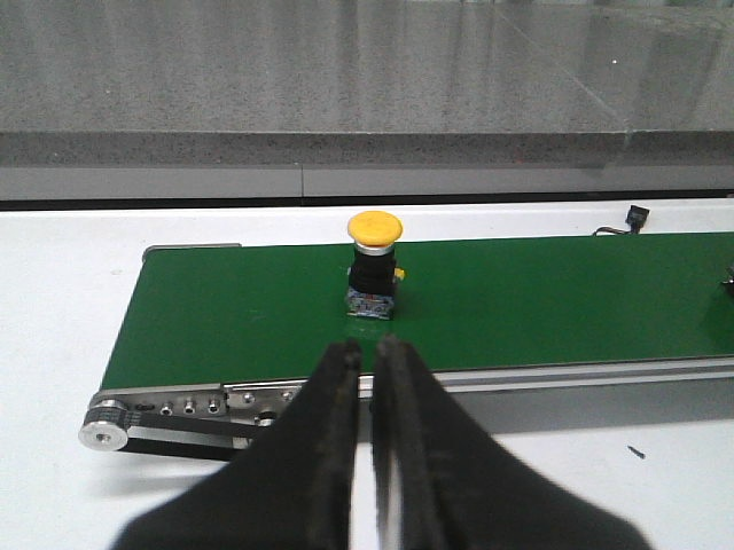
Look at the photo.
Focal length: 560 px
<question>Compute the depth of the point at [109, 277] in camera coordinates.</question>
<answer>~54.3 centimetres</answer>
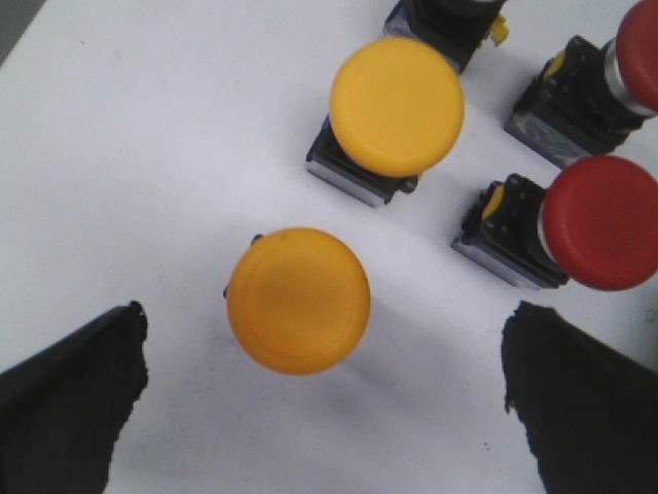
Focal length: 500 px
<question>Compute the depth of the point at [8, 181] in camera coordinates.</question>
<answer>~19.7 centimetres</answer>
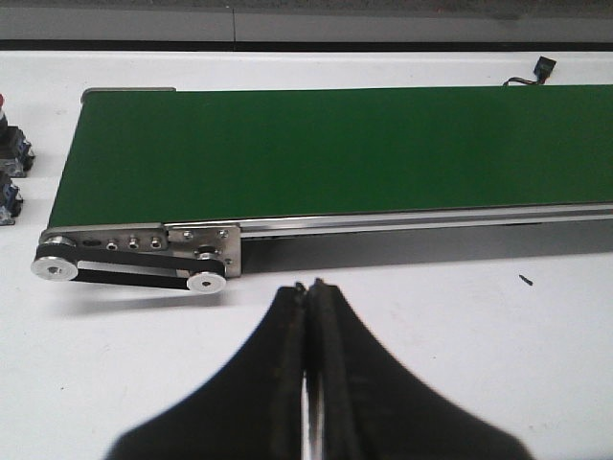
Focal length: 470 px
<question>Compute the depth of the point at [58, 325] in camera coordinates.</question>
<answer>~34.7 centimetres</answer>
